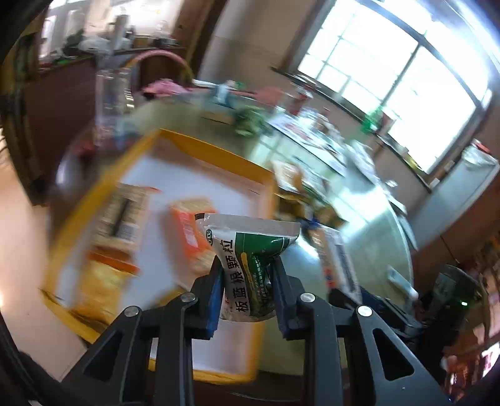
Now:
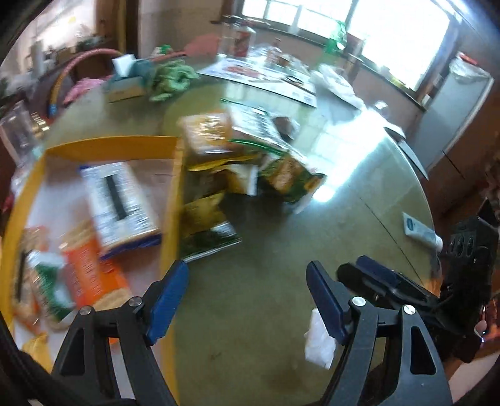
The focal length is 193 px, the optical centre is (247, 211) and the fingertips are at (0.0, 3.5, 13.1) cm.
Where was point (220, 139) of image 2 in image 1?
[294, 183]
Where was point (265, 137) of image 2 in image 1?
[317, 190]
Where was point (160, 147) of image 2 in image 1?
[255, 172]
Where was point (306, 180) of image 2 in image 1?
[338, 221]
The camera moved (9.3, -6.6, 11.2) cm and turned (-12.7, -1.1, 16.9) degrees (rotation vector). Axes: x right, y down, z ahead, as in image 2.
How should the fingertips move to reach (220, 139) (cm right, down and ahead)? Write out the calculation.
Match in image 1: (294, 183)
Lens distortion: small
With the camera's turn undone = (294, 183) rotated by (12.7, 1.1, -16.9) degrees = (284, 123)
Parallax in x = 284 - 220 = 64 px
Pixels from centre = 284 - 247 = 37 px
Depth = (focal length * move right - pixels from centre * move ahead) / parallax = (193 * 9.3 - 37 * 11.2) / 64 = (1794.9 - 414.4) / 64 = 1380.5 / 64 = 21.6 cm
Right of the camera ≈ -3.3 cm
Down from the camera ≈ -8.5 cm
From the fingertips = (right, down, depth) - fingertips = (-3.3, -8.5, 21.6) - (0.0, 3.5, 13.1) = (-3.3, -12.0, 8.5) cm
Between the fingers? no
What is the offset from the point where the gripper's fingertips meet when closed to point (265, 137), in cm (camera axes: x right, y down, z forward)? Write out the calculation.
Match in image 1: (317, 190)
Lens distortion: too large to triangulate
Estimated depth ≈ 22.0 cm
Right of the camera ≈ 2.1 cm
Down from the camera ≈ -8.9 cm
From the fingertips = (right, down, depth) - fingertips = (2.1, -8.9, 22.0) - (0.0, 3.5, 13.1) = (2.1, -12.4, 8.9) cm
Between the fingers? no
